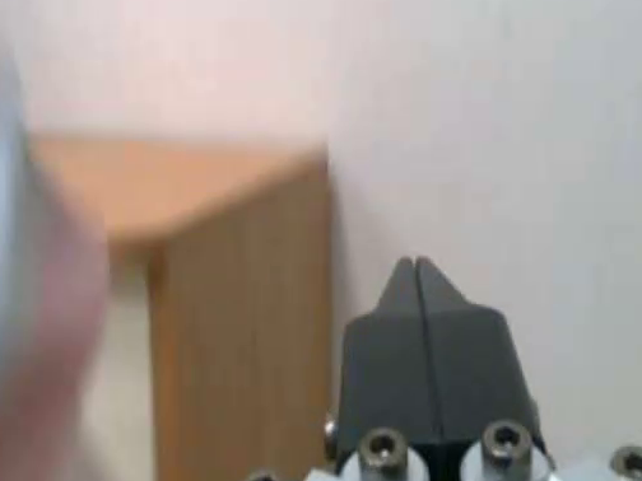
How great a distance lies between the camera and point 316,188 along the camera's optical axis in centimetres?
59.1

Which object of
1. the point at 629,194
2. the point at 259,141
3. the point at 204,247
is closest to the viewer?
the point at 204,247

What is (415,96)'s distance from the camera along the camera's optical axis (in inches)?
24.08

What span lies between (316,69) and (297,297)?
0.189 metres

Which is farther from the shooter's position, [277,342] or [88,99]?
[88,99]

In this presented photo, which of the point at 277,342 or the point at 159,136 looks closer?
the point at 277,342

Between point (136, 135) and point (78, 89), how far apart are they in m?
0.080

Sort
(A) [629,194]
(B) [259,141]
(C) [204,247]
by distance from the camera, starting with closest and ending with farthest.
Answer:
(C) [204,247]
(A) [629,194]
(B) [259,141]

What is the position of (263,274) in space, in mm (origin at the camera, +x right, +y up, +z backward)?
(-43, -19, -472)

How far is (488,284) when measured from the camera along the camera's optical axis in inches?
24.34

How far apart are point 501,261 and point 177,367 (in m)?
0.366

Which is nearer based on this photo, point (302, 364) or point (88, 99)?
point (302, 364)

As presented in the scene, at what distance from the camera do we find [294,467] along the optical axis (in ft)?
1.877

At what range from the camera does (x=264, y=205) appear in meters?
0.469

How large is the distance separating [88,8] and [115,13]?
0.033 meters

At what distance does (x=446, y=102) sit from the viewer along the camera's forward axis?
0.604m

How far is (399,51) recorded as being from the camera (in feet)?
2.000

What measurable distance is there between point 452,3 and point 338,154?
161 mm

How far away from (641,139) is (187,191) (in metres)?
0.412

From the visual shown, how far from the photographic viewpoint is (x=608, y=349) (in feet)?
1.944

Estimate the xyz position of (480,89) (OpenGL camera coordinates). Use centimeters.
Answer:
(15.6, 11.1, -59.2)

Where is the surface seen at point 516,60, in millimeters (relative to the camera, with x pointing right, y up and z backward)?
(187, 130, -579)

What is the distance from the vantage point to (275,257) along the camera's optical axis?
49.7 centimetres
